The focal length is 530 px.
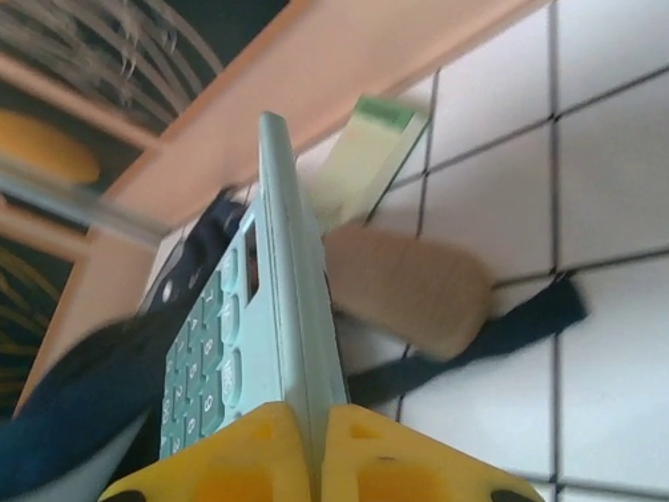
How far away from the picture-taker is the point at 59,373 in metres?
0.276

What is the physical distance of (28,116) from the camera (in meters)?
0.666

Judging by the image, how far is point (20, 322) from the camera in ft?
2.525

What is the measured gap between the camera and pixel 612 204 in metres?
0.266

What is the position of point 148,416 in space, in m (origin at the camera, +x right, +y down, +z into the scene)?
(-0.095, 0.084, 0.264)

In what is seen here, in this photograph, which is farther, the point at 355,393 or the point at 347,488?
the point at 355,393

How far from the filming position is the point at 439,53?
1.465ft

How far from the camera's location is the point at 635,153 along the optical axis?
26.7 centimetres

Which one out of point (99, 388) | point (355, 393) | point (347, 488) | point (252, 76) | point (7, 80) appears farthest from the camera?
point (7, 80)

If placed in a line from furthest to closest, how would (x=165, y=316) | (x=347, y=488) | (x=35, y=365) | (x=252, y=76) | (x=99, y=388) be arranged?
1. (x=35, y=365)
2. (x=252, y=76)
3. (x=165, y=316)
4. (x=99, y=388)
5. (x=347, y=488)

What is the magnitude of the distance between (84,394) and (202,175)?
50.1 cm

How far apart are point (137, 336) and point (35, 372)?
0.608 meters

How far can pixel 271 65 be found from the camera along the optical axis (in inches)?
19.93

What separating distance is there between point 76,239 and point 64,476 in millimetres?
688

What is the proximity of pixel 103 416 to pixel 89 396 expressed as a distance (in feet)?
0.040

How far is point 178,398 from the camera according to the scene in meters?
0.200

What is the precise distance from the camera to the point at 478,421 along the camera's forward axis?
10.94 inches

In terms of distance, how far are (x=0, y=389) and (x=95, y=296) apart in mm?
190

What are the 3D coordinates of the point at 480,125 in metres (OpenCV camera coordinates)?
(0.100, -0.086, 0.363)

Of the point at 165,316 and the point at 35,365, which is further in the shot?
the point at 35,365

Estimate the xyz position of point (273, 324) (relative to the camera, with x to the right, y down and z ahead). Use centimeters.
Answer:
(-1.3, 1.6, 11.4)

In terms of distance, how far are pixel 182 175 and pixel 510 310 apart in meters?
0.557
